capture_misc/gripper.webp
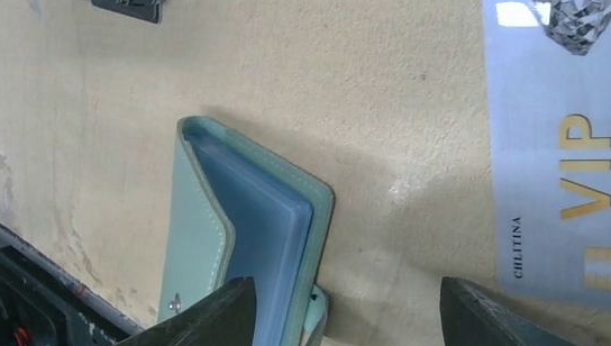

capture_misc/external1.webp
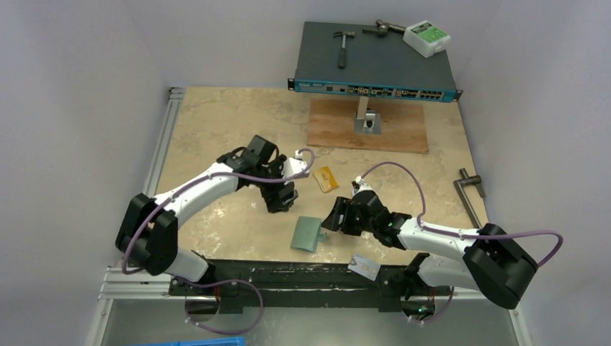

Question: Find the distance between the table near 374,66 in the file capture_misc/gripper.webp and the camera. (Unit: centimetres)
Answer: It's about 15.0 centimetres away.

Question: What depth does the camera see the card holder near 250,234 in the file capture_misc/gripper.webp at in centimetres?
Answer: 18.5 centimetres from the camera.

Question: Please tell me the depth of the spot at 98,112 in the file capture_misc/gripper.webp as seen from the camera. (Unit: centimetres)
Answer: It's roughly 27.5 centimetres from the lens.

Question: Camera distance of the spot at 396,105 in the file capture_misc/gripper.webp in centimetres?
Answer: Looks like 14.8 centimetres.

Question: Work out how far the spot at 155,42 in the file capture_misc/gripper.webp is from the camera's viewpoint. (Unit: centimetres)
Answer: The spot at 155,42 in the file capture_misc/gripper.webp sits about 22.5 centimetres away.

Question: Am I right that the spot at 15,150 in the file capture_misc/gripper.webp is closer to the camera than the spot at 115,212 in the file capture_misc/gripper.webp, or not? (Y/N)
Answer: N

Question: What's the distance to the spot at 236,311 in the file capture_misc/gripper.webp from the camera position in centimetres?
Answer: It's about 11.9 centimetres away.

